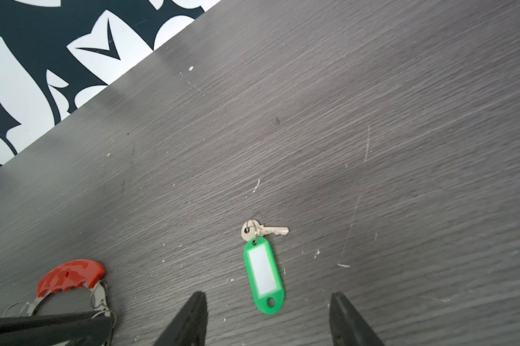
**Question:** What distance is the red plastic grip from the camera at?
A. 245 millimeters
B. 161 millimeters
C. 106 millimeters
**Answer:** A

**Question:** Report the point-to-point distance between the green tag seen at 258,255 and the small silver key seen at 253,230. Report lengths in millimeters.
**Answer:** 20 millimeters

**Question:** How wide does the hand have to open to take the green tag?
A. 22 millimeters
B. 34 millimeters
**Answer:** A

